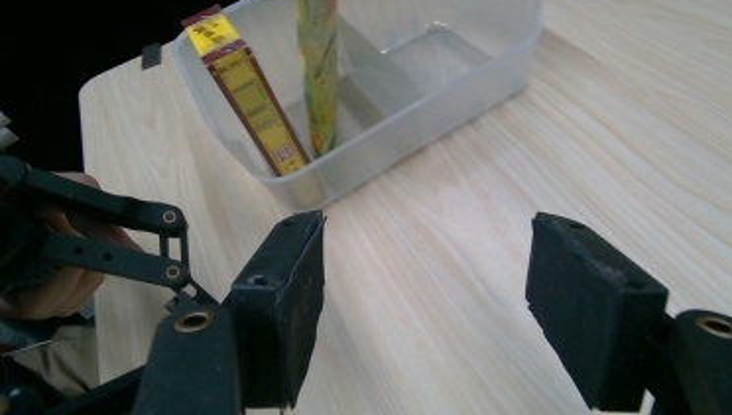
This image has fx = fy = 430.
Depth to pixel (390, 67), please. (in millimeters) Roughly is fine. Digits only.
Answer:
382
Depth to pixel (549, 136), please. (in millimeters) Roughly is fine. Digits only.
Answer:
296
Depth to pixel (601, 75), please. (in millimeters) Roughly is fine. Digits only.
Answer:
319
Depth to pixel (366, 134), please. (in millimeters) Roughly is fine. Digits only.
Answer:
265
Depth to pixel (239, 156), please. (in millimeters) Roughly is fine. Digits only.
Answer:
253
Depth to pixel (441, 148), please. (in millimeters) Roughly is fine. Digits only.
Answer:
313
